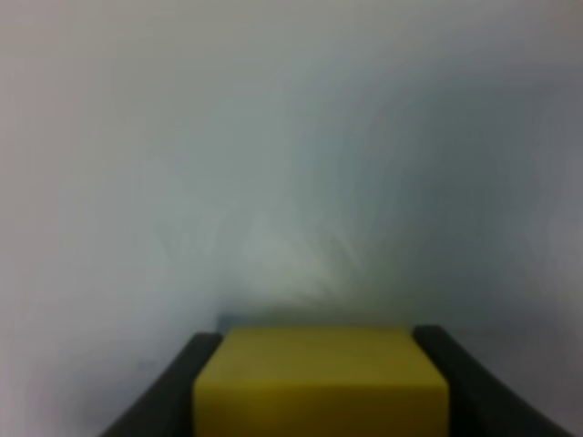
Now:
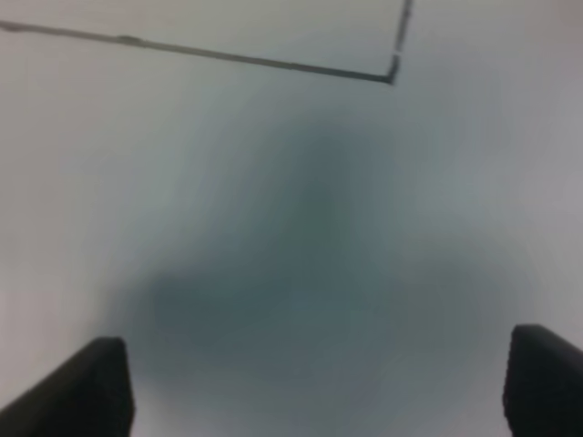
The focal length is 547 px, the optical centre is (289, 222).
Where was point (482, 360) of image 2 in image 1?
out of view
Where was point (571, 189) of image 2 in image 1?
out of view
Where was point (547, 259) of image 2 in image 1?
out of view
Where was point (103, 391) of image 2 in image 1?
on the gripper
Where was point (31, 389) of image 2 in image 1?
on the gripper
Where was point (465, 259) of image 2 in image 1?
out of view
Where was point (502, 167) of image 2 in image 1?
out of view
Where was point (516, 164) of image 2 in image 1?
out of view
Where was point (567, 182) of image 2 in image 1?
out of view
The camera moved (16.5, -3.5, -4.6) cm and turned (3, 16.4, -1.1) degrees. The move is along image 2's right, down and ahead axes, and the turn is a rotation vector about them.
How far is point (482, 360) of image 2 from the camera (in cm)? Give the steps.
Match in image 1: out of view, so can't triangulate
Depth ~ 18.3 cm
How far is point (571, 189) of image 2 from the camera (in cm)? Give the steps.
Match in image 1: out of view, so can't triangulate
Depth ~ 18.9 cm
